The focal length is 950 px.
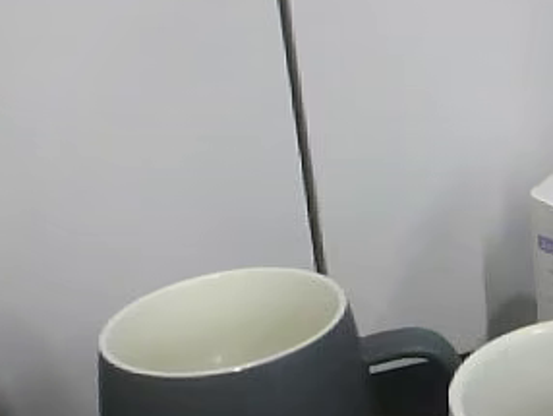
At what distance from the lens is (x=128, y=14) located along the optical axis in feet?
1.197

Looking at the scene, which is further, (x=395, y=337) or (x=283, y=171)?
(x=283, y=171)

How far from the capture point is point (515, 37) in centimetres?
39.0

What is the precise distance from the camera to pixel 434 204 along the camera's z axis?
0.401 m

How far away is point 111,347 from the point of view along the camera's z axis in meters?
0.297

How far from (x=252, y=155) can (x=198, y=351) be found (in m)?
0.090

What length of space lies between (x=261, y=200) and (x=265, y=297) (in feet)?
0.220

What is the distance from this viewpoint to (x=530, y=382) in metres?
0.250

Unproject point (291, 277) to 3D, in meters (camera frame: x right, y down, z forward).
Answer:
(0.005, 0.024, 0.327)

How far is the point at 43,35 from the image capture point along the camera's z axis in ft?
1.190

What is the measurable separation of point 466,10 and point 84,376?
21.6cm

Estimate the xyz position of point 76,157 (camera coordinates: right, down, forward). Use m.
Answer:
(-0.075, -0.019, 0.376)

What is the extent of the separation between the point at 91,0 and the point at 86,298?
4.53 inches

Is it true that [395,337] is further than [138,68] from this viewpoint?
No

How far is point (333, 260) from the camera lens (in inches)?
15.76

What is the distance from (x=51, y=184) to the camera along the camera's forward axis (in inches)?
14.85

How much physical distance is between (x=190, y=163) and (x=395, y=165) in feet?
0.274

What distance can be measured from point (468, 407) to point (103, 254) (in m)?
0.197

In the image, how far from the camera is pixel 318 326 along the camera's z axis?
1.012 feet

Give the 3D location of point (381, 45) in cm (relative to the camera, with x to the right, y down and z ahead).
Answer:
(4.2, -6.5, 38.1)

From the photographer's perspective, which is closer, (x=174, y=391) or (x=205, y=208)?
(x=174, y=391)
